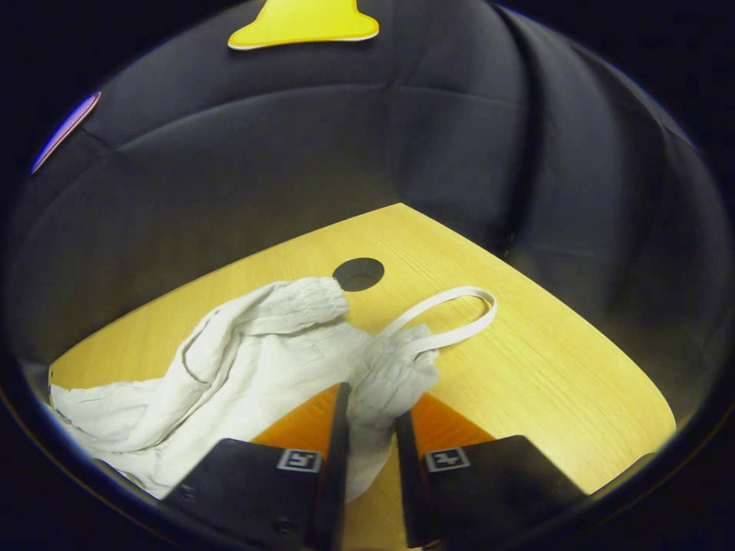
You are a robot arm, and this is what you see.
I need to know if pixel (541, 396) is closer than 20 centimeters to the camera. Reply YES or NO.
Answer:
YES
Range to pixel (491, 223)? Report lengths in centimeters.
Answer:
Around 43 centimeters
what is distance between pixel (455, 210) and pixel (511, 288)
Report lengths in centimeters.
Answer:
Around 25 centimeters
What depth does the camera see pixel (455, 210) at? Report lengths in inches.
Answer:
Around 16 inches
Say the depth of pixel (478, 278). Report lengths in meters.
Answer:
Around 0.24 meters
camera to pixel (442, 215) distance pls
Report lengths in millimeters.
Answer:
Around 419 millimeters
